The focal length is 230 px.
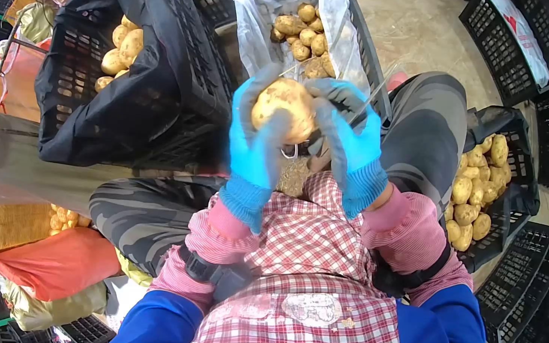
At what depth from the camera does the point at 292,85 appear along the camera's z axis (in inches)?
9.18

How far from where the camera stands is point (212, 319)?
205 mm

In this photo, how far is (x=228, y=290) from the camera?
287mm

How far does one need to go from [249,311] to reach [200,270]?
104 millimetres

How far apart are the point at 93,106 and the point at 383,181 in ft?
1.33

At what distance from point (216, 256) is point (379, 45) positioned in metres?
0.88

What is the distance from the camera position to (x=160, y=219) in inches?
16.04

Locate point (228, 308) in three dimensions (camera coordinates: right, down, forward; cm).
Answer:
(-4.5, 14.9, 21.5)

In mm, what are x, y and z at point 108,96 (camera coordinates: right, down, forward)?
(-223, -106, 244)

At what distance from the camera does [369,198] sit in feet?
0.83

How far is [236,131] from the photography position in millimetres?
247

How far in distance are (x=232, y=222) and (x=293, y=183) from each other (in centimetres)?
48.9

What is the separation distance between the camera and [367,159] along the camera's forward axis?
238mm

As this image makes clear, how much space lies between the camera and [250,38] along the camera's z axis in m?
0.53

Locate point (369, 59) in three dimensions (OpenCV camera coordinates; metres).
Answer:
(0.246, -0.273, 0.494)

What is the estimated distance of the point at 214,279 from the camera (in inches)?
11.47

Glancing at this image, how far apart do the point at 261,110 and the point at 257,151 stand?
0.140 feet

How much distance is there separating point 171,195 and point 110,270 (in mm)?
687
